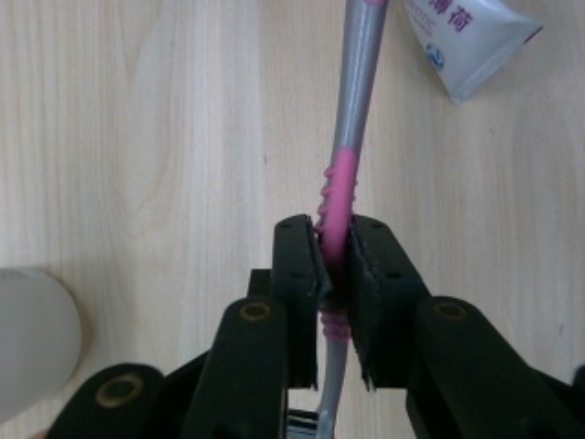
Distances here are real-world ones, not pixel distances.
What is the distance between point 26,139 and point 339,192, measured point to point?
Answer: 20.6 centimetres
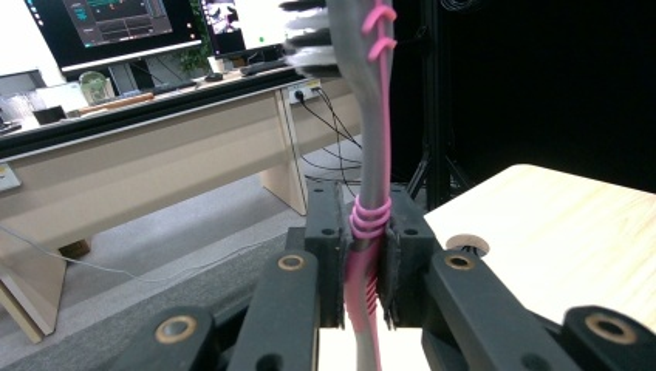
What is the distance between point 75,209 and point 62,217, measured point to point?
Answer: 4.8 centimetres
